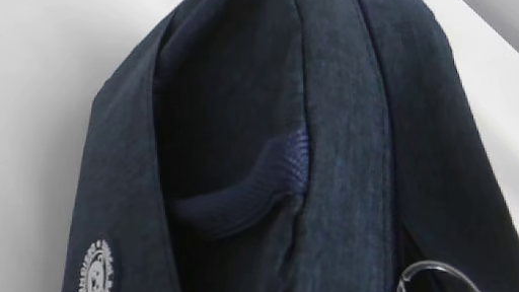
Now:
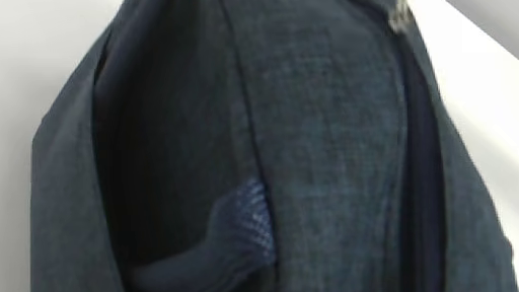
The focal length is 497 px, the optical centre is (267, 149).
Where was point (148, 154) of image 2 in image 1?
[196, 112]
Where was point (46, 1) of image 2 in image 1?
out of view
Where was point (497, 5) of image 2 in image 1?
out of view
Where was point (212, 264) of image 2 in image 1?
[252, 195]
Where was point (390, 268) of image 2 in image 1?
[397, 216]
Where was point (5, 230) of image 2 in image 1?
[52, 179]
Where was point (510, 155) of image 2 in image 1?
out of view
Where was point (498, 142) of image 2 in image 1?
[508, 149]
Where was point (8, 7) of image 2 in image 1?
out of view
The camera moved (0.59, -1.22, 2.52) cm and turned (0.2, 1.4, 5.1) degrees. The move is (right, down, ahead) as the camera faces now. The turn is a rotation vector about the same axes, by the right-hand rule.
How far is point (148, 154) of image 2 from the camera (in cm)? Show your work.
Same point in image 1: (196, 112)
Lens distortion: small
With the camera's turn undone = (196, 112) rotated by (-0.2, -1.4, -5.1) degrees = (181, 121)
Disparity in x = 181 − 148 = 33 px
Pixels from centre = 181 − 267 = -86 px
Depth = (focal length × move right − pixels from centre × move ahead) / disparity = (497 × 0.59 − (-86) × 2.52) / 33 = (293.23 − (-216.72)) / 33 = 509.95 / 33 = 15.5 cm
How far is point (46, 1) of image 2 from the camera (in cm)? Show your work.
Same point in image 1: out of view, so can't triangulate
Depth by eye ≈ 32.7 cm
